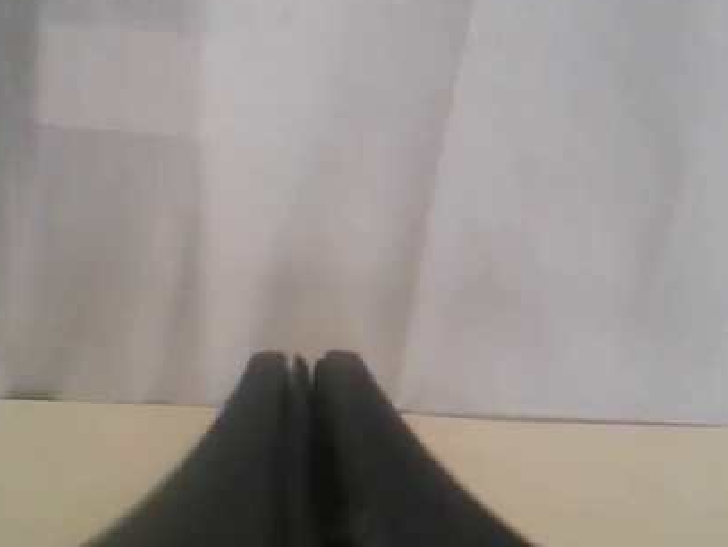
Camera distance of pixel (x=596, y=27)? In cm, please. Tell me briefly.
Maybe 67.0 centimeters.
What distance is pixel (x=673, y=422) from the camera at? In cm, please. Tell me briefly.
Looks like 79.6 centimeters.
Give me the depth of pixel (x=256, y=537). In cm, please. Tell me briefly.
The depth is 7.2 centimeters.
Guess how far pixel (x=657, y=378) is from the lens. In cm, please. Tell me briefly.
Its depth is about 78.0 centimeters.
